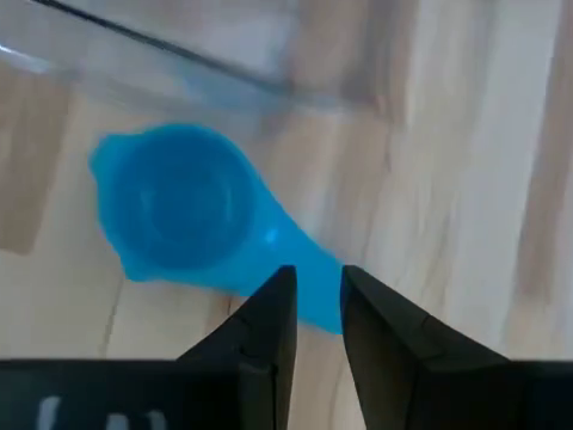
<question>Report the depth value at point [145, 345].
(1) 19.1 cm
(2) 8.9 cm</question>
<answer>(1)</answer>
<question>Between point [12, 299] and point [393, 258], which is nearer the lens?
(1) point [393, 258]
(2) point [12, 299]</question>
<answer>(2)</answer>
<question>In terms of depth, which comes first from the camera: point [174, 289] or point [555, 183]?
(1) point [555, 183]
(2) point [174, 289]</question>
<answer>(2)</answer>
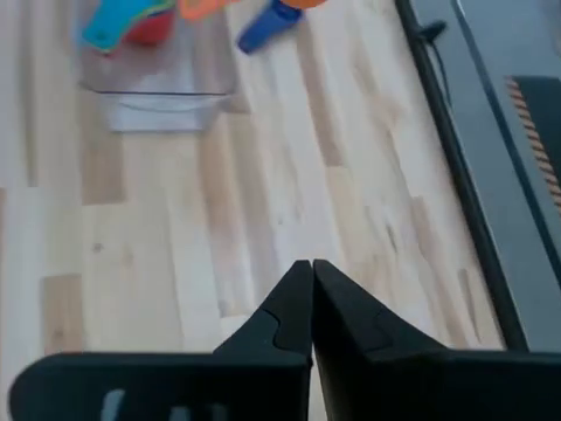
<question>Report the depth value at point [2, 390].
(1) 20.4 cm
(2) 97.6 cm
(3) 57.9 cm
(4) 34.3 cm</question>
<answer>(4)</answer>
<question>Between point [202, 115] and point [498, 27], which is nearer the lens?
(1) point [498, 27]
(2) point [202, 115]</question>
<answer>(2)</answer>
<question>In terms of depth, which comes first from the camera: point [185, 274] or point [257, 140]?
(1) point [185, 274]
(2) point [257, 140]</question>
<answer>(1)</answer>
